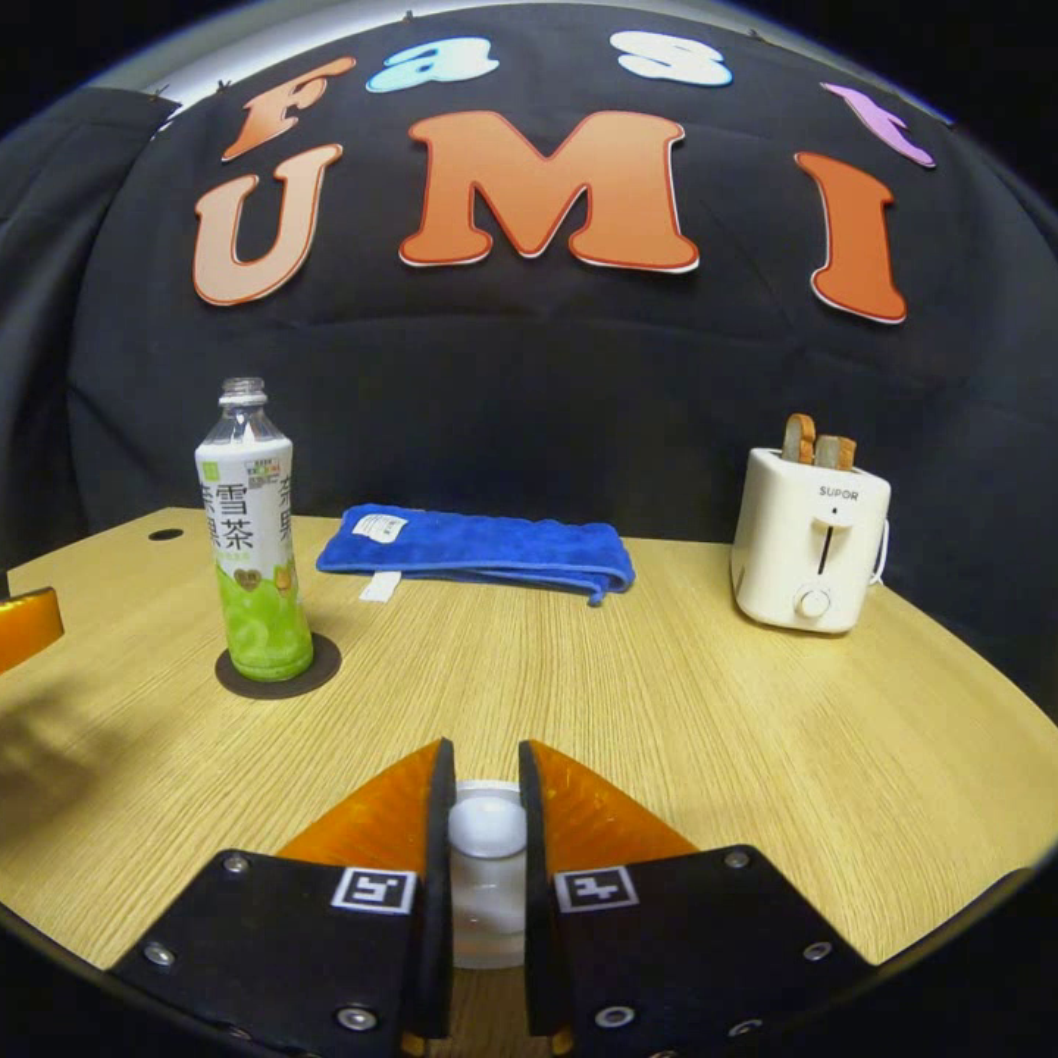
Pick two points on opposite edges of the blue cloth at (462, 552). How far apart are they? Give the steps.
Actual size ≈ 34.6 cm
Edges: (330, 541), (633, 567)
Size in pixels = sqrt((633 - 330)^2 + (567 - 541)^2) = 304 px
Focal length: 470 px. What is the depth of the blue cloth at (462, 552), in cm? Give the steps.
Depth = focal length * actual size / size in pixels = 470 * 34.6 / 304 = 53.5 cm
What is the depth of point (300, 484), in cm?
67.4
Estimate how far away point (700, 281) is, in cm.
44.3
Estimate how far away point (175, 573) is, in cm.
46.5
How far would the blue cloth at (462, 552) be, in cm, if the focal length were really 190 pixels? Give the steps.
Depth = focal length * actual size / size in pixels = 190 * 34.6 / 304 = 21.6 cm
